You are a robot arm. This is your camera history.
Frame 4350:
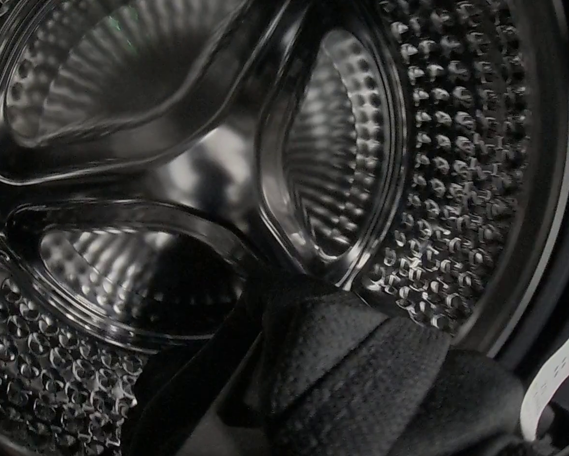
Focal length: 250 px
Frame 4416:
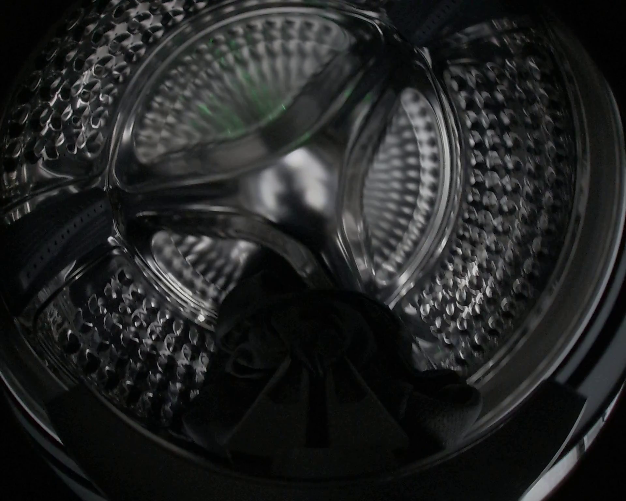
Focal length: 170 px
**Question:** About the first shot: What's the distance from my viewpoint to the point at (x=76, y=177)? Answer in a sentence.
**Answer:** Looking through the camera, the point at (x=76, y=177) is about 180 millimetres away.

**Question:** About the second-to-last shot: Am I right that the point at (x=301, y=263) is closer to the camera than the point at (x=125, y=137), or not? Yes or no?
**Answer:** no

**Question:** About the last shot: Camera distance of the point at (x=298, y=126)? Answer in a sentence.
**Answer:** The range from the camera to the point at (x=298, y=126) is 138 millimetres.

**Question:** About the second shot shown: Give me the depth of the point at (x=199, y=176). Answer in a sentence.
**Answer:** The point at (x=199, y=176) lies at roughly 153 millimetres from the camera.

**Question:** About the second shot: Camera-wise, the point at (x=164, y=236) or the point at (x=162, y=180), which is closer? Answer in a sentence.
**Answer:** The nearer to the camera, of the point at (x=164, y=236) and the point at (x=162, y=180), is the point at (x=162, y=180).

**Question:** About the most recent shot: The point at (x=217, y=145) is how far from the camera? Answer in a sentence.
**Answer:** Looking through the camera, the point at (x=217, y=145) is about 141 millimetres away.

